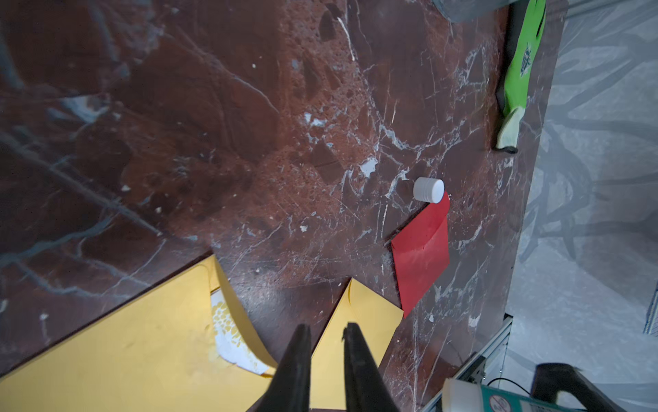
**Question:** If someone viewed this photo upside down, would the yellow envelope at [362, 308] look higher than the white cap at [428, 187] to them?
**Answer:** yes

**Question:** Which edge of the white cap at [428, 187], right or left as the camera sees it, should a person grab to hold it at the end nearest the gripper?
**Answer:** left

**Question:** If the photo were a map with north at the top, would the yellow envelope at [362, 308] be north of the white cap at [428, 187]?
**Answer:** no

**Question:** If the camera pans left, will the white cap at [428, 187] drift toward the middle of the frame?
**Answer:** no

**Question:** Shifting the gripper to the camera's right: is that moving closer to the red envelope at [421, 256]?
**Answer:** yes

